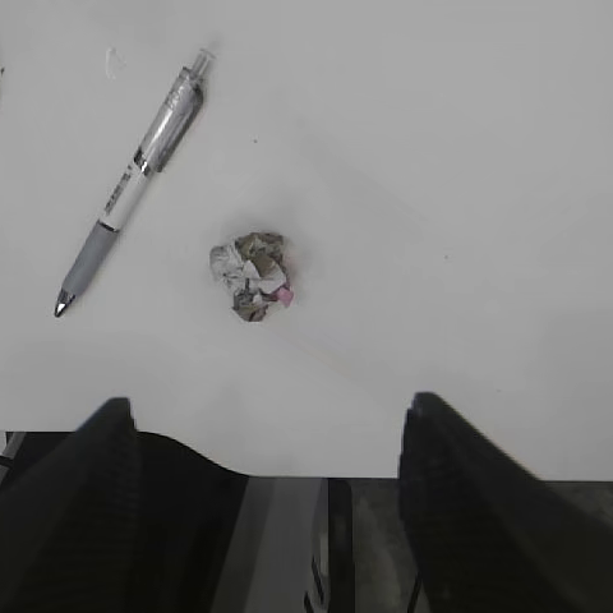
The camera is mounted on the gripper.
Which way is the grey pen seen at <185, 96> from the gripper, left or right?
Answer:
Left.
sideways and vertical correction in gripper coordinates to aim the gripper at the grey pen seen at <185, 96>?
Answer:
3.3 cm left / 3.1 cm up.
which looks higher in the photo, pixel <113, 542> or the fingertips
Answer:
The fingertips.
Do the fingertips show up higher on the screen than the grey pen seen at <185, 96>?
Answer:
No.
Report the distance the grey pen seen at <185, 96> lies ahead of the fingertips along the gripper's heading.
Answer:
20.3 cm.
